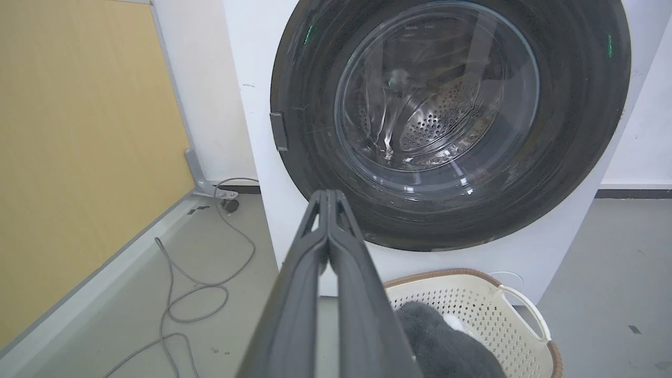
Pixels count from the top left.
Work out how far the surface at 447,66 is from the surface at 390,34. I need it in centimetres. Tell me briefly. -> Best guess: 10.5 cm.
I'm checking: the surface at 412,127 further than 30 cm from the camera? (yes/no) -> Yes
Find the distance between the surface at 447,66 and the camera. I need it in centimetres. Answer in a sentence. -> It's 39.9 cm away.
